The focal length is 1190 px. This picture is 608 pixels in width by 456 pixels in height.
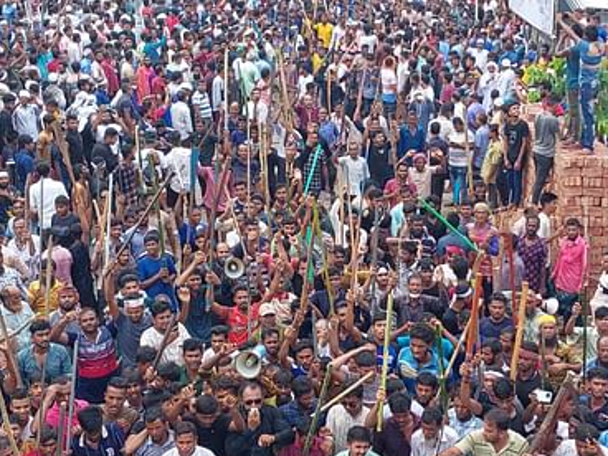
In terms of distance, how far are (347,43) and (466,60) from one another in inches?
92.8

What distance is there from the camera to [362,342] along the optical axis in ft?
28.9

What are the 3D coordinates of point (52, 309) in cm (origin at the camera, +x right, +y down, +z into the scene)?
(-200, 65, 942)

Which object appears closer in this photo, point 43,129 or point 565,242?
point 565,242

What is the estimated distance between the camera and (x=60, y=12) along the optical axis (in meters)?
24.3

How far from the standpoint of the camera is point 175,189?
12612 millimetres

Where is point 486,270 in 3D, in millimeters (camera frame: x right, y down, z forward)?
(1545, 357, 10181)

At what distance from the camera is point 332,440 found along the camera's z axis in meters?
7.44

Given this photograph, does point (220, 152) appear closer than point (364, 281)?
No

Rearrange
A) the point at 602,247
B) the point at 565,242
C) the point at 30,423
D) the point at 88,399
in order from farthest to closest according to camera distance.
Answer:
1. the point at 602,247
2. the point at 565,242
3. the point at 88,399
4. the point at 30,423

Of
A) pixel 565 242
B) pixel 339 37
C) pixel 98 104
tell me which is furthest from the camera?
pixel 339 37

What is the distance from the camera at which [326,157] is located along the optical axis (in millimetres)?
14536

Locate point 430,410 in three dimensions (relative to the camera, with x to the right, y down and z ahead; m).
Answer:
(0.75, 1.09, 7.15)

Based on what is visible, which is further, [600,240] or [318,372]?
[600,240]

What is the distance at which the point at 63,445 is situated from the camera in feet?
23.3

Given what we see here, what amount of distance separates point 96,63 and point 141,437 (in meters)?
10.6

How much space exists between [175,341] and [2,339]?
121 cm

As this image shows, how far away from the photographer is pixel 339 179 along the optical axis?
1222 cm

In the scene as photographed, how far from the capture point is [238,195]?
1211 centimetres

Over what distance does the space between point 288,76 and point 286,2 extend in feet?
30.5

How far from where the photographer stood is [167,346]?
840 centimetres

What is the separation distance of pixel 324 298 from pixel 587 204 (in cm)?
417

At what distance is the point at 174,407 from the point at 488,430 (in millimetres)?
1901
